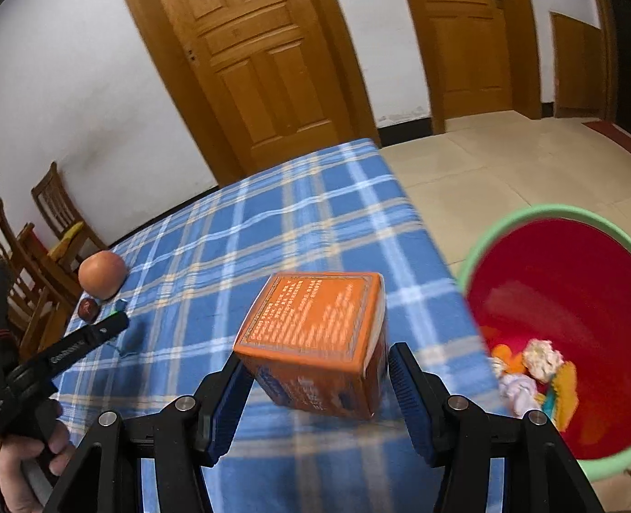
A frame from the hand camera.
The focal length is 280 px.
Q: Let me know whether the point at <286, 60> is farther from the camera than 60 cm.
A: Yes.
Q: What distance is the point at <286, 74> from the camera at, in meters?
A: 1.41 m from the camera.
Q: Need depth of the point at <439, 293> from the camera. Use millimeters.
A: The camera is 177 mm from the point at <439, 293>.
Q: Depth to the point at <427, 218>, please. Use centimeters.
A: 106 cm from the camera.
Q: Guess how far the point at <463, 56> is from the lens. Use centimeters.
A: Roughly 133 cm.
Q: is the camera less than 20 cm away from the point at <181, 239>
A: No.
